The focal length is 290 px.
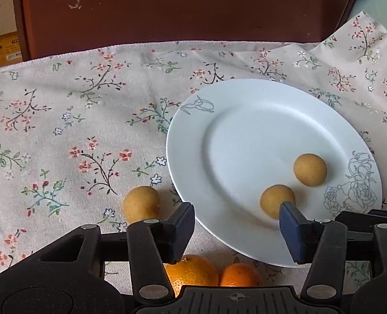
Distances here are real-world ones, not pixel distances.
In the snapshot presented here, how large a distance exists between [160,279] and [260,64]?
33.2 centimetres

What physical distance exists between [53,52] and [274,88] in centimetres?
26.0

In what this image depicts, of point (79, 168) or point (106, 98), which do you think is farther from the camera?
point (106, 98)

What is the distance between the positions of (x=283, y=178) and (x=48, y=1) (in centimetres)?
29.5

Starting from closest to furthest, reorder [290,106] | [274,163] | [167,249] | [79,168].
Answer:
[167,249], [79,168], [274,163], [290,106]

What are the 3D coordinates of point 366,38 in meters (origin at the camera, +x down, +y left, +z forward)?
(-0.162, -0.233, 0.315)

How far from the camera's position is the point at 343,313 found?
0.165 ft

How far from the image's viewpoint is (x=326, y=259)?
0.238ft

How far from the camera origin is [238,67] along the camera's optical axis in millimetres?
324

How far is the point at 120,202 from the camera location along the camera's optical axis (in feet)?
0.685

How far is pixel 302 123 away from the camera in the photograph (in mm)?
283

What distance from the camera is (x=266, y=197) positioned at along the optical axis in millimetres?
212

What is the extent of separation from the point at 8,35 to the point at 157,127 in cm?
33.7

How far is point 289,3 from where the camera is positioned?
12.57 inches

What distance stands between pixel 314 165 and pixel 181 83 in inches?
6.30

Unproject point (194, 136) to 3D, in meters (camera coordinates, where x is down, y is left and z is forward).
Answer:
(-0.017, -0.001, 0.244)

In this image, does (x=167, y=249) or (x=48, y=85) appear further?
(x=48, y=85)

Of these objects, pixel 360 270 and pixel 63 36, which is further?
pixel 63 36

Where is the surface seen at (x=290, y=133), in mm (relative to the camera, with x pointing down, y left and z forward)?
(-23, -96, 272)

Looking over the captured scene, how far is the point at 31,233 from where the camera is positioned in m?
0.181

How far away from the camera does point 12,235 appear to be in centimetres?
17.6

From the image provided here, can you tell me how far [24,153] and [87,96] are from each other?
0.084m

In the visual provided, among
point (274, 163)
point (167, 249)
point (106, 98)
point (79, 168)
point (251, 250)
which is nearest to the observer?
point (167, 249)
